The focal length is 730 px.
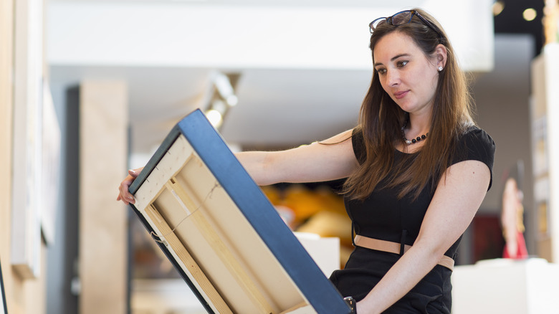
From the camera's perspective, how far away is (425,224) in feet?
4.40

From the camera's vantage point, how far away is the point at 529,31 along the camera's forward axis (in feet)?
27.9

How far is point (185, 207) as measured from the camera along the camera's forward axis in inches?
43.6

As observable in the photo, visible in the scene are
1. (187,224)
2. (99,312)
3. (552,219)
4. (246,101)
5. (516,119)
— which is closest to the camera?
(187,224)

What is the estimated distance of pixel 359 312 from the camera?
48.4 inches

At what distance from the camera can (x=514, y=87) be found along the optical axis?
9.59 metres

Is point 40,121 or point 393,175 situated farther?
point 40,121

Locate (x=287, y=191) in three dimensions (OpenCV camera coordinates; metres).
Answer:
(0.13, 0.58, 12.08)

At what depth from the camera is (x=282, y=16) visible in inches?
240

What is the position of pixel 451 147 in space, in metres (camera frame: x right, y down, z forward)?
(0.34, -0.02, 1.43)

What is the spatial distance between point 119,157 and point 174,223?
17.8ft

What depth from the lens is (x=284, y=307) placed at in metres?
1.12

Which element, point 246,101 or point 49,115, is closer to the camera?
point 49,115

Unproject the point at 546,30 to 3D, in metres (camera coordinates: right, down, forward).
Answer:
(2.02, -0.96, 5.51)

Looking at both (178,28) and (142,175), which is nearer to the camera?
(142,175)

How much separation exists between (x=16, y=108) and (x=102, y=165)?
13.1 ft

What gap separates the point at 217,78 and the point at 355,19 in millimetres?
1354

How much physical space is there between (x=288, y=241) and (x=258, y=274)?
0.17 metres

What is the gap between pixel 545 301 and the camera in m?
3.11

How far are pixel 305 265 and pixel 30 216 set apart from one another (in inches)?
78.2

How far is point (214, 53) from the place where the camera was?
19.9ft

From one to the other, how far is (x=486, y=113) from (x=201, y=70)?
195 inches

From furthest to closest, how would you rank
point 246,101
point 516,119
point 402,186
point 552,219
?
point 516,119
point 246,101
point 552,219
point 402,186
